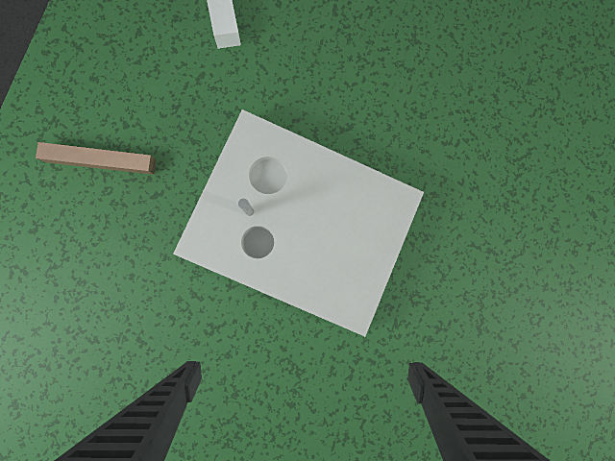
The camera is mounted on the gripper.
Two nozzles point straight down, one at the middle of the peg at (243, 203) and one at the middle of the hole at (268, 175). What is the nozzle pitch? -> 4.3 cm
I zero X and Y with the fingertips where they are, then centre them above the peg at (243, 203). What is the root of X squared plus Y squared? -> 10.8 cm
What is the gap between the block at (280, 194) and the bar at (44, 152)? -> 6.7 cm
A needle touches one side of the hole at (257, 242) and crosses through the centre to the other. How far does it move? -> 3.4 cm
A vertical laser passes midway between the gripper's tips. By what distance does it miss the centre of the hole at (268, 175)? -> 14.0 cm
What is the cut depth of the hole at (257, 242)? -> 2.8 cm
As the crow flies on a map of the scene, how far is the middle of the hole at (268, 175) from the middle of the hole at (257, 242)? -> 7.2 cm
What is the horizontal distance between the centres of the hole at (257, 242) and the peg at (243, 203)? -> 3.3 cm
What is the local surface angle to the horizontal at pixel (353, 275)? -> 0°
